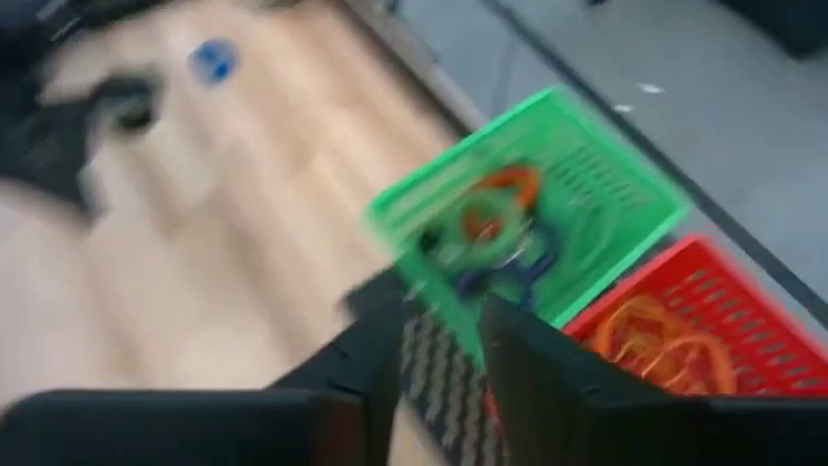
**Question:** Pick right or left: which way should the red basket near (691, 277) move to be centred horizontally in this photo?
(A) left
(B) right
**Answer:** A

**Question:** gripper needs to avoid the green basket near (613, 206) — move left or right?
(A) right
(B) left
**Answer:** B

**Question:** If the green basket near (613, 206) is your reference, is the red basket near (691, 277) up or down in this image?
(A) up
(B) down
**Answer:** B

